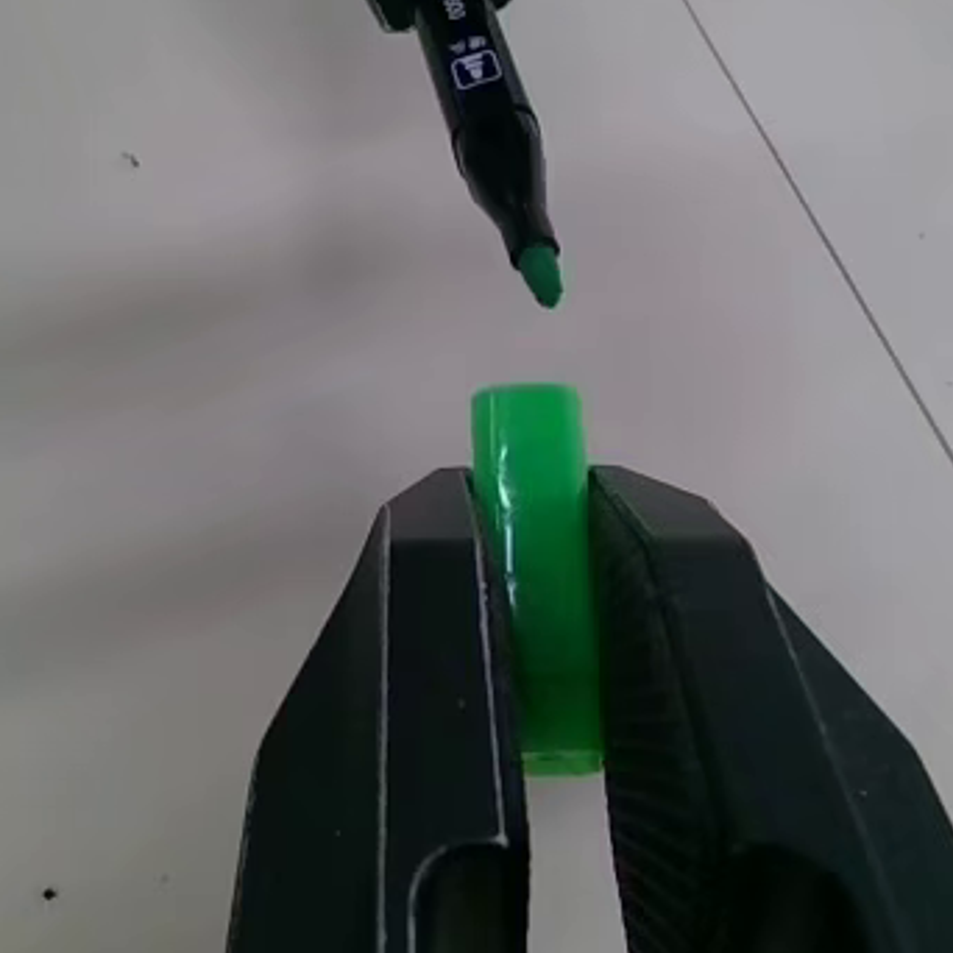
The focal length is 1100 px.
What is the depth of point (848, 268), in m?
0.27
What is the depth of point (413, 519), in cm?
8.3
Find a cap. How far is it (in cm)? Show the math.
Position in the image: (533, 514)
Endpoints: (524, 386), (549, 775)
Span in the image = √((549 - 524)² + (775 - 386)²) = 390 px
Actual span ≈ 3.3 cm
Depth = focal length × actual span / span in the image = 1100 × 3.3 / 390 = 9.3 cm
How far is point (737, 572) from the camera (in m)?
0.07
